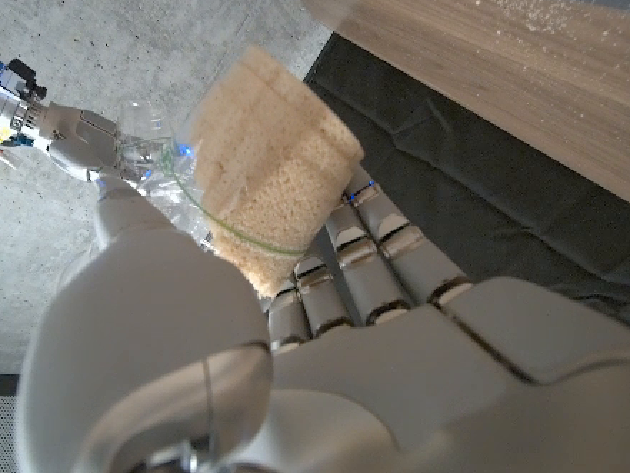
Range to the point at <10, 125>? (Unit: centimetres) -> Around 34.3 cm
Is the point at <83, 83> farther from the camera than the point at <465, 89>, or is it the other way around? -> The point at <83, 83>
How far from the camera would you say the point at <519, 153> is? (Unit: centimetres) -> Around 49.4 cm
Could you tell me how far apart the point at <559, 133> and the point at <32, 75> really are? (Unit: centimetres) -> Around 60.3 cm
